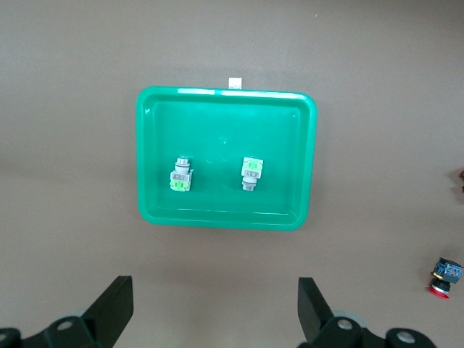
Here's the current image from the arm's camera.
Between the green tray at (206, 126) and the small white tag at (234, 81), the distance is 10.0 centimeters.
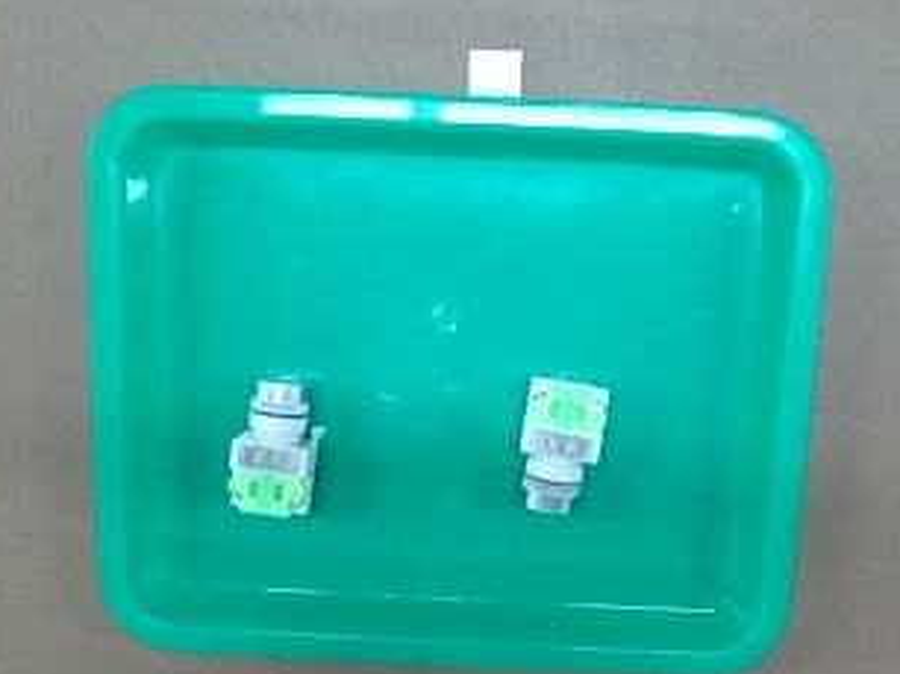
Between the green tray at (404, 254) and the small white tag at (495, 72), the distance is 9.3 centimeters.
